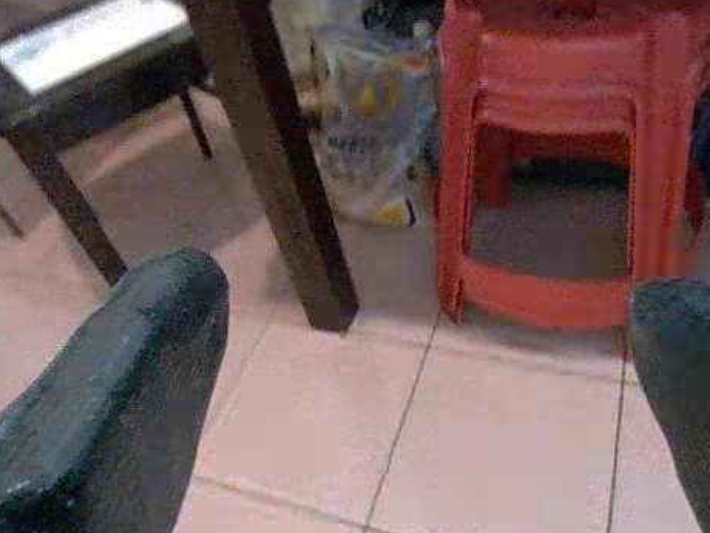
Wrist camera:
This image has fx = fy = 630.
Input: distance camera the point at [196, 20]
Output: Approx. 68.4 cm
Input: distance camera the point at [315, 221]
Output: Approx. 87.3 cm
Input: distance camera the point at [524, 394]
Output: Approx. 88.3 cm
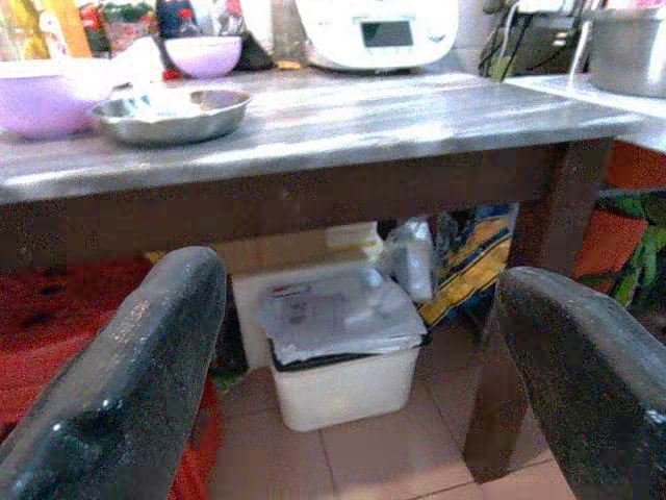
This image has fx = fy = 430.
Input: distance camera the point at [378, 163]
Output: Approx. 42.8 cm
Input: distance camera the point at [161, 59]
Output: Approx. 78.5 cm
Input: distance camera the point at [537, 296]
Output: Approx. 8.6 cm
